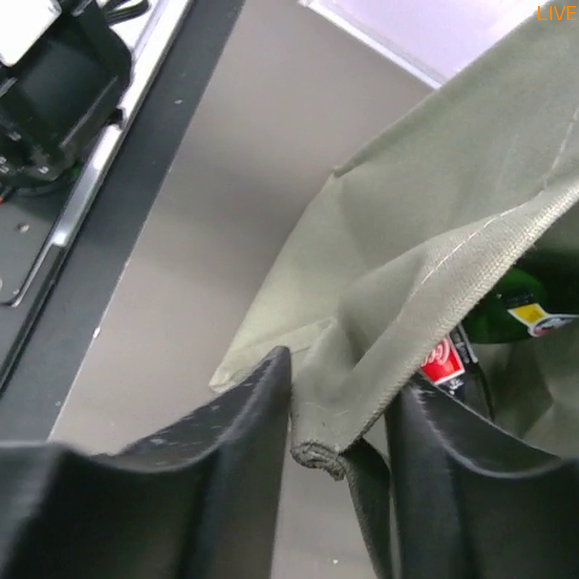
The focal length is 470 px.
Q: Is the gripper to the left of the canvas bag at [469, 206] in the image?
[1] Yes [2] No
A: [1] Yes
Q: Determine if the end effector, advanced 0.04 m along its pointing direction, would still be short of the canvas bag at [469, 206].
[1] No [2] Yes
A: [2] Yes
